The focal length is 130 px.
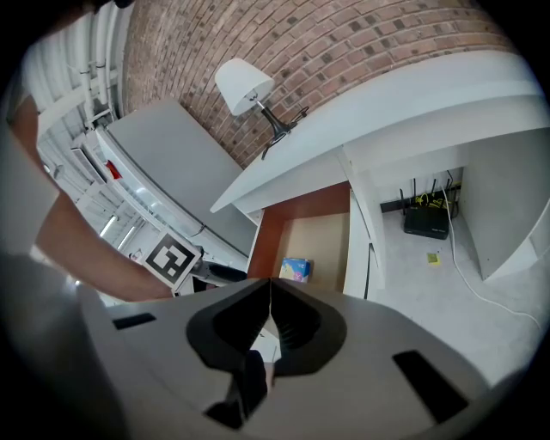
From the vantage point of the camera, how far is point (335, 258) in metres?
0.289

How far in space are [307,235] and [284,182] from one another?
207mm

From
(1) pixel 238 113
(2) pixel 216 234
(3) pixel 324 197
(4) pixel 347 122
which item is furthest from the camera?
(2) pixel 216 234

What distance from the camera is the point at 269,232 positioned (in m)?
0.440

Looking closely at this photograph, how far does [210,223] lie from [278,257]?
45.6 cm

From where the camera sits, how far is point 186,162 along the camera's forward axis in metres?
0.636

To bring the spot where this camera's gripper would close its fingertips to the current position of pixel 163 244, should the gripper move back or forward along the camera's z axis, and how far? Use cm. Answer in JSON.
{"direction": "forward", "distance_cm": 3.3}

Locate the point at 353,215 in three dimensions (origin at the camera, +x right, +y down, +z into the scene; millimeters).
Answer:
(143, -2, 208)

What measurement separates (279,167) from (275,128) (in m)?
0.451

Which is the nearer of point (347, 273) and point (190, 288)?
point (190, 288)

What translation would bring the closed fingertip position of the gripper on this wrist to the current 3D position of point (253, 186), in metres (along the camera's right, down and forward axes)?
(-0.021, -0.099, 0.085)

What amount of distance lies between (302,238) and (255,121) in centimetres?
71.2

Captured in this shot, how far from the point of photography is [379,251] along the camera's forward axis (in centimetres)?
28.8

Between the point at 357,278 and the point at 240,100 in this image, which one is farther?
the point at 240,100

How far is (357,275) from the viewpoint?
0.627 feet

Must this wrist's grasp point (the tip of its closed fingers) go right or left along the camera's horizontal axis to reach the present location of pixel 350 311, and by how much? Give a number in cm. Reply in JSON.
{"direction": "right", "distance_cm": 4.5}

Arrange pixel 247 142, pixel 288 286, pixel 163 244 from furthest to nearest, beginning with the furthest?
1. pixel 247 142
2. pixel 163 244
3. pixel 288 286

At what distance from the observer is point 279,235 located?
47.0 cm

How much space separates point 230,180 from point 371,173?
0.809 metres

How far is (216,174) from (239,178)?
47.7cm

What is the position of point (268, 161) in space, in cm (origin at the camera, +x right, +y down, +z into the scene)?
(-0.7, -10.3, 23.1)

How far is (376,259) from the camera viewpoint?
31.0 cm

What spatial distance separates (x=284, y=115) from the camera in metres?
0.587

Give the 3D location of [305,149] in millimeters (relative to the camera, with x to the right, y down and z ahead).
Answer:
(36, -74, 131)

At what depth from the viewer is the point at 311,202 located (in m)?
0.329

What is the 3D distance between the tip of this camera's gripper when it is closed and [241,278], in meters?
0.170

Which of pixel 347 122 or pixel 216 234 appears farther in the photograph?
pixel 216 234
